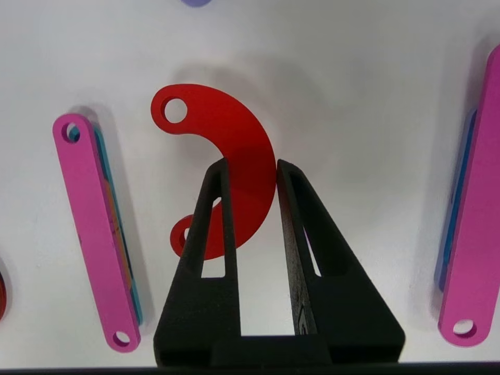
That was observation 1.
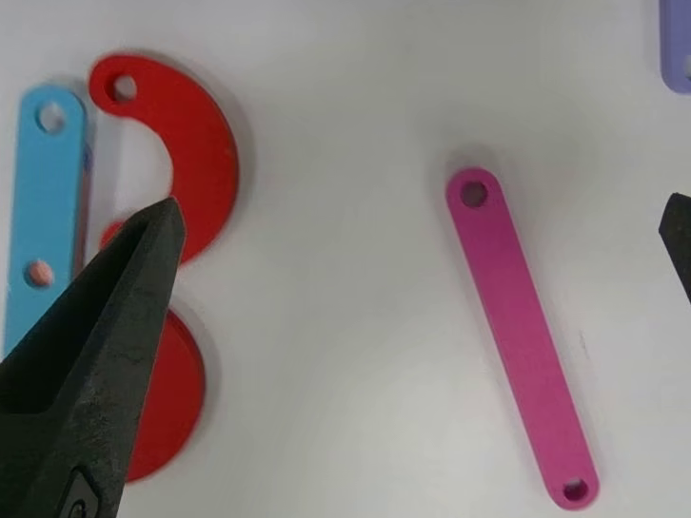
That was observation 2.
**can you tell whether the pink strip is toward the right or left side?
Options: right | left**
right

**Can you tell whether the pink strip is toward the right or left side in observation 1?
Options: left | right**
left

